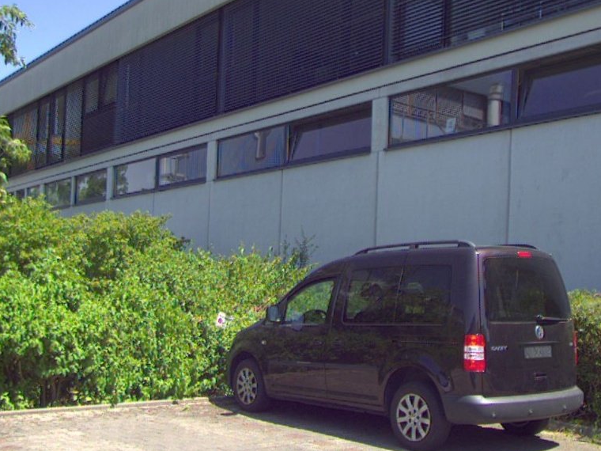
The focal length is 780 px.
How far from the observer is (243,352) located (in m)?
9.45

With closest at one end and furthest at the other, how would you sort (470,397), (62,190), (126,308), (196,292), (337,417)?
(470,397), (337,417), (126,308), (196,292), (62,190)

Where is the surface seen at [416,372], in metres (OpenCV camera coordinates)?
(1.08, 1.32, 7.28)

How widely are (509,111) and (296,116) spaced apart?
18.0ft

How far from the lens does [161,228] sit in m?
17.7

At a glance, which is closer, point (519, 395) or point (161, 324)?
point (519, 395)

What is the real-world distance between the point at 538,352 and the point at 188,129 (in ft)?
45.5

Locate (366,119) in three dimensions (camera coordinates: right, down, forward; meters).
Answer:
(1.19, -1.87, 14.65)

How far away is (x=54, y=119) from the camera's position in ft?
91.5

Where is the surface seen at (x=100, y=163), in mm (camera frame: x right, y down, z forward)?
(-6235, -1851, 24034)

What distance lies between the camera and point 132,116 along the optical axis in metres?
22.5

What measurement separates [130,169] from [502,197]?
14.2 metres

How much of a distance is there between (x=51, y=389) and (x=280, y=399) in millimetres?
2750

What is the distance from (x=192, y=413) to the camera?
334 inches

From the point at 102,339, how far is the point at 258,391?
2.06 metres

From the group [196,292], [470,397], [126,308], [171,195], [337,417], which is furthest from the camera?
[171,195]

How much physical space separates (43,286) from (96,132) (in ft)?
53.5

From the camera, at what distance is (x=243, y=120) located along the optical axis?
58.8 ft

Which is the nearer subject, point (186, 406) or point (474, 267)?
point (474, 267)

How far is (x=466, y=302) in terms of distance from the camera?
6.85 metres

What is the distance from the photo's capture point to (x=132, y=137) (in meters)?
22.2

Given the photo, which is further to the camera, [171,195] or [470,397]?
[171,195]

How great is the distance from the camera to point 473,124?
1289 cm
